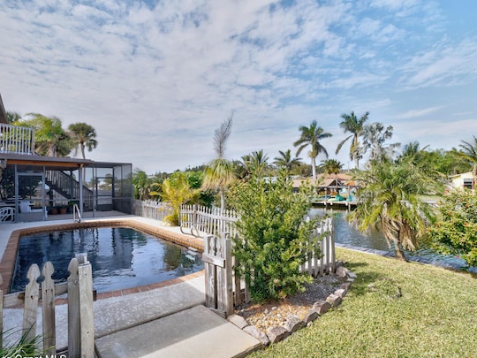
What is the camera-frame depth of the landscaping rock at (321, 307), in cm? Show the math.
Opposite edges: (316, 312), (327, 301)
Actual span across the view ≈ 19.1 cm
Span in the image = √((327 − 316)² + (312 − 301)²) = 16 px
Focal length ≈ 250 px
Distance = focal length × actual span ÷ span in the image = 250 × 19.1 ÷ 16 = 298.4 cm
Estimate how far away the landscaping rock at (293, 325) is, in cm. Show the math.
Opposite edges: (286, 329), (301, 319)
Actual span across the view ≈ 20.0 cm
Span in the image = √((301 − 286)² + (329 − 319)²) = 18 px
Distance = focal length × actual span ÷ span in the image = 250 × 20.0 ÷ 18 = 277.8 cm
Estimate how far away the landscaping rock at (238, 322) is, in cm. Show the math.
Opposite edges: (230, 315), (246, 326)
Actual span across the view ≈ 22.7 cm
Span in the image = √((246 − 230)² + (326 − 315)²) = 19 px
Distance = focal length × actual span ÷ span in the image = 250 × 22.7 ÷ 19 = 298.7 cm
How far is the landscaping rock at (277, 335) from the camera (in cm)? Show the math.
Opposite edges: (268, 339), (287, 329)
Actual span across the view ≈ 22.2 cm
Span in the image = √((287 − 268)² + (339 − 329)²) = 21 px
Distance = focal length × actual span ÷ span in the image = 250 × 22.2 ÷ 21 = 264.3 cm
